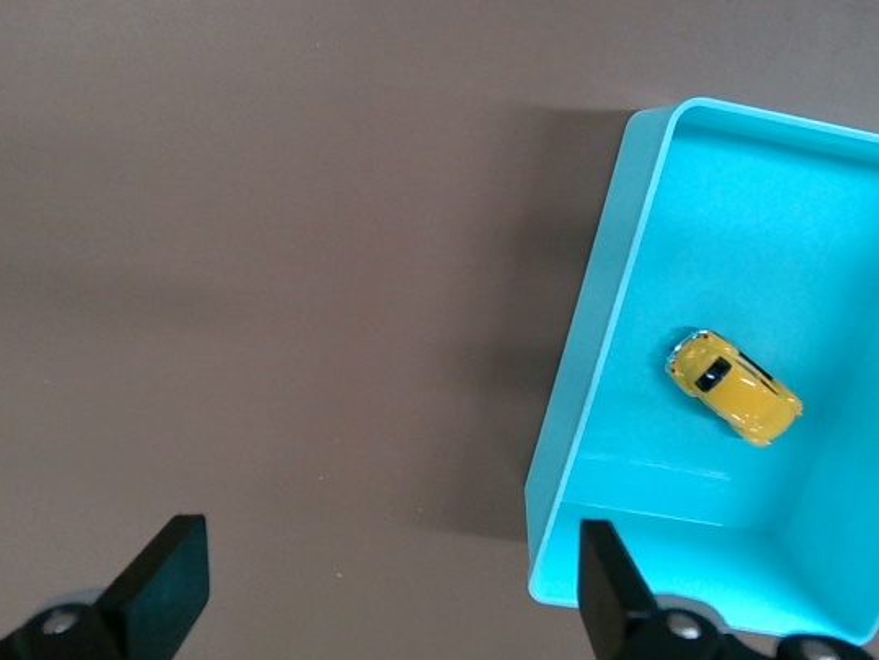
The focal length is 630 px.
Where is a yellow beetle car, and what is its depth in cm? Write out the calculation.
Pixel: (714, 373)
Opposite edges: (680, 345), (785, 428)
Apparent size = √((785 − 680)² + (428 − 345)²) = 134 px
True size ≈ 9.2 cm
Distance from the camera = focal length × true size / apparent size = 630 × 9.2 / 134 = 43.3 cm
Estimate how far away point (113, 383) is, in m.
0.46
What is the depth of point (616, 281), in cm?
33.9
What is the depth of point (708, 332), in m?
0.44
